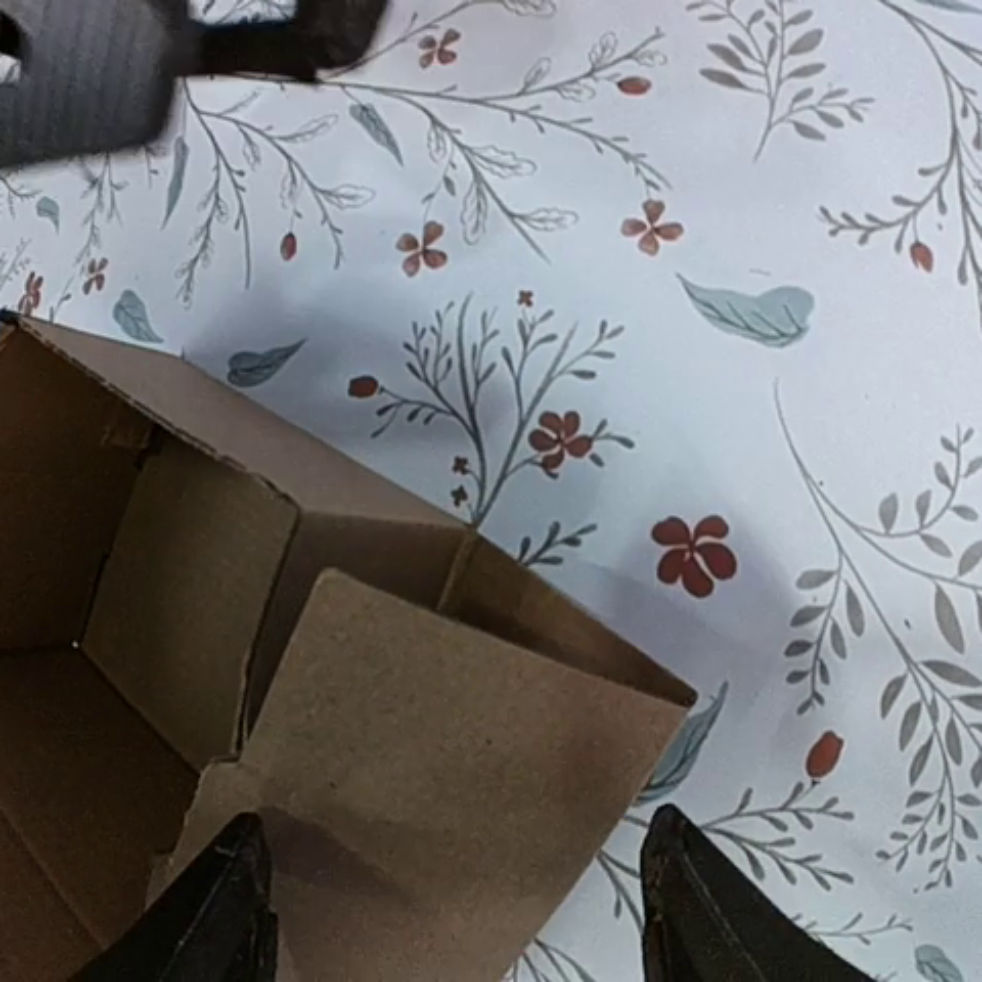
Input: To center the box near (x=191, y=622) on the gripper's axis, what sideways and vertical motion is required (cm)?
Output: left by 7.1, down by 2.3
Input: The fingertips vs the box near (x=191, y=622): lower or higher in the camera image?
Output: lower
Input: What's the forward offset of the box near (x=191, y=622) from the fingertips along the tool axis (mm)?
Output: 87
